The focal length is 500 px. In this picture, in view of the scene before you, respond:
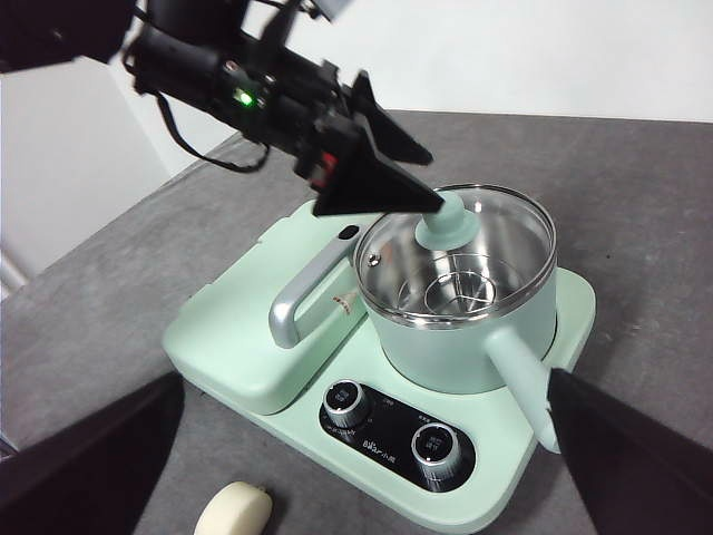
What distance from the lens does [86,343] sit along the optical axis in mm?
661

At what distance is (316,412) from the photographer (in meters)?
0.416

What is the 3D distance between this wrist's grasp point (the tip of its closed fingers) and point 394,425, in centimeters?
28.1

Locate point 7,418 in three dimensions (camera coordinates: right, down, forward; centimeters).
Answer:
(-42.4, 18.1, 59.5)

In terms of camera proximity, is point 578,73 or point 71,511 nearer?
point 71,511

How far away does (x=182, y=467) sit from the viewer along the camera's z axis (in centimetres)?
47.9

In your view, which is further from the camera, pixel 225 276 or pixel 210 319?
pixel 225 276

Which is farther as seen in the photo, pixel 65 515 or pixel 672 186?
pixel 672 186

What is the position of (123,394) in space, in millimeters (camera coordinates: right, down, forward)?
(-275, 145, 573)

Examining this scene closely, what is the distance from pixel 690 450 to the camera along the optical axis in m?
0.083

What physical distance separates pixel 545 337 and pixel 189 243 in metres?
0.575

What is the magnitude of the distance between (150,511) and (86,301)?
38.9 cm

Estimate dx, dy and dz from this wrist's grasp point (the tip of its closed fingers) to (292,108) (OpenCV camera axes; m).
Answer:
(-0.047, -0.128, 0.191)

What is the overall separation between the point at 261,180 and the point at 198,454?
1.684 ft

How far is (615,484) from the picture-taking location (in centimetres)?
9.4

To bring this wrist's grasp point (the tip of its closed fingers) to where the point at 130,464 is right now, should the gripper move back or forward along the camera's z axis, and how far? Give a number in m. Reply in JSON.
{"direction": "back", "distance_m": 0.024}

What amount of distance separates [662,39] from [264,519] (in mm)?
702

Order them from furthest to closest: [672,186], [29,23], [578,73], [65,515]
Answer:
[578,73], [672,186], [29,23], [65,515]

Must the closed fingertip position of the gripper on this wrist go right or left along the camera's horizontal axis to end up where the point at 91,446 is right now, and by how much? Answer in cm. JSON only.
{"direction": "left", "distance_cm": 4.8}

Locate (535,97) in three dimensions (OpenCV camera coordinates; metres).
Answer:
(0.260, -0.259, 0.775)

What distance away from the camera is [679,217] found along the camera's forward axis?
54.5 cm

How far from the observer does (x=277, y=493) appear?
1.424 feet

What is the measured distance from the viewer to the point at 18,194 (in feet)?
4.513

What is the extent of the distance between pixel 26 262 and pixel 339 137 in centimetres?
149.4

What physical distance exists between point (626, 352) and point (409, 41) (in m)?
0.618

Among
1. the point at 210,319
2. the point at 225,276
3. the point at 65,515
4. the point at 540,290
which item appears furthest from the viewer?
the point at 225,276

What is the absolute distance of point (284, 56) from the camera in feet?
1.044
